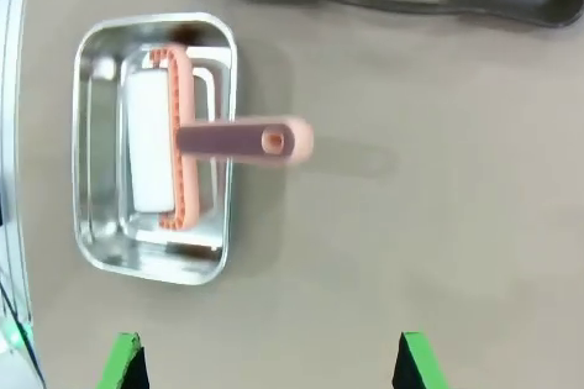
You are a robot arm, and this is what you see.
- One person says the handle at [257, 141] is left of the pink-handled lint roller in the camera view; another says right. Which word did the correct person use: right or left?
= right
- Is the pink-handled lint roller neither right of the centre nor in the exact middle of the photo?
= yes
